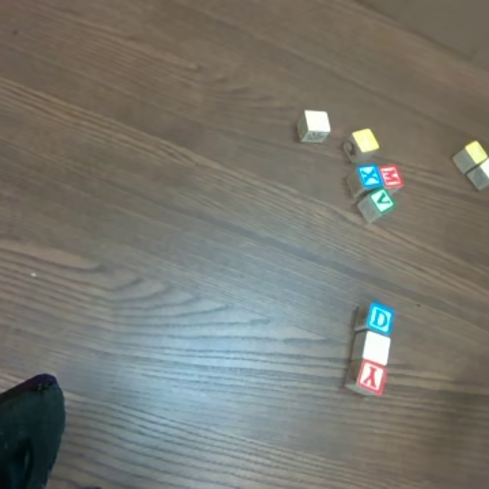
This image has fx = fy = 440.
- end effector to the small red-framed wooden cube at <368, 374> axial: 29 cm
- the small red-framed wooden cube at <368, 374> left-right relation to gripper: right
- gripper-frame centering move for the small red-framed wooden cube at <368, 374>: 9 cm right; 25 cm down
